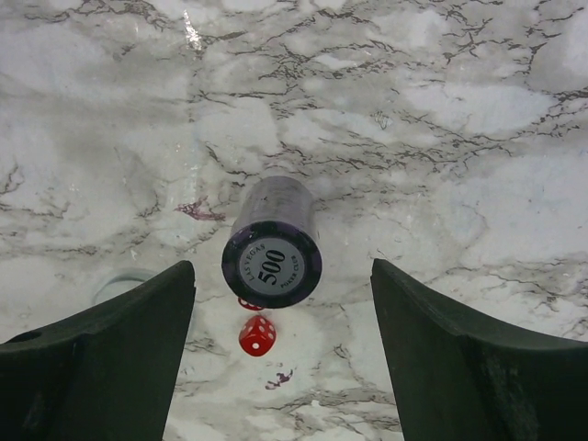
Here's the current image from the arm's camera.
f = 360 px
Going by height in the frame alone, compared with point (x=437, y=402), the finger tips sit higher.
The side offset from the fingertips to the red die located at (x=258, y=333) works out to 0.7in to the left.
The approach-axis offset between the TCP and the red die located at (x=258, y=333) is 0.4in.
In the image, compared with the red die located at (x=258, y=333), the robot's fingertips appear higher.
